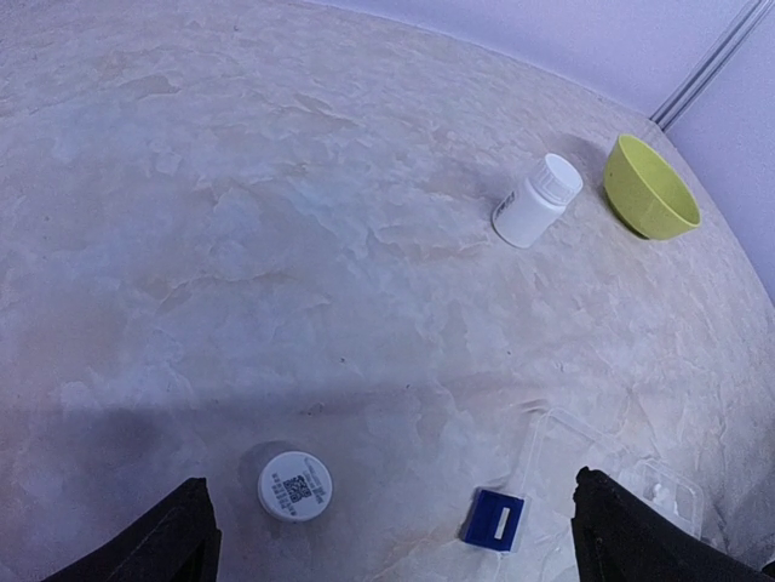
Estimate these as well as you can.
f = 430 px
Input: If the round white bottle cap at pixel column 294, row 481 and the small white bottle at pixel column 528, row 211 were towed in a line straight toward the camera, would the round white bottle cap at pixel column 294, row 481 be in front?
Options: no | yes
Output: yes
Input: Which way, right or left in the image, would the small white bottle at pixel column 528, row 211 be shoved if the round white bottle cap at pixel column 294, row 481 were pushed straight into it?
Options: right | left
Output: right
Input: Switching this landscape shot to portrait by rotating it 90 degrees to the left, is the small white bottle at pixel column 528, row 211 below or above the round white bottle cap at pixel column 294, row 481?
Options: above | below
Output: above
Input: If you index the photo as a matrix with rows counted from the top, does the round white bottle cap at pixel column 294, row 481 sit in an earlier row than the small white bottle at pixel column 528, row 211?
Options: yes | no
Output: no
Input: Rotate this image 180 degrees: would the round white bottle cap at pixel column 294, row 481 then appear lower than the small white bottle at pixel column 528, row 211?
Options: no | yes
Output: no
